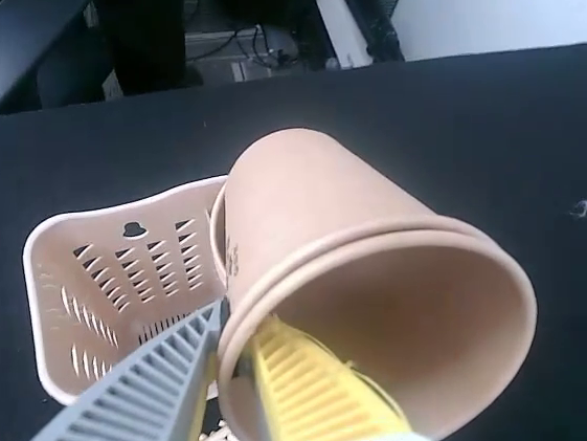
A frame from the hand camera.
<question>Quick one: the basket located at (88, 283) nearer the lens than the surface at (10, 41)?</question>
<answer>Yes.</answer>
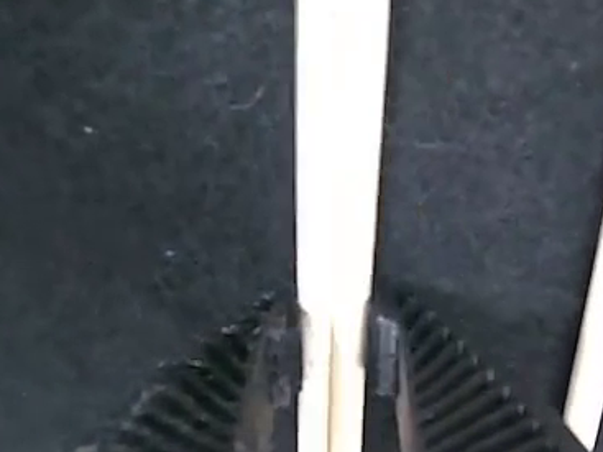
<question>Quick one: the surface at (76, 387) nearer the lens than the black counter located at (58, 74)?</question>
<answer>No.</answer>
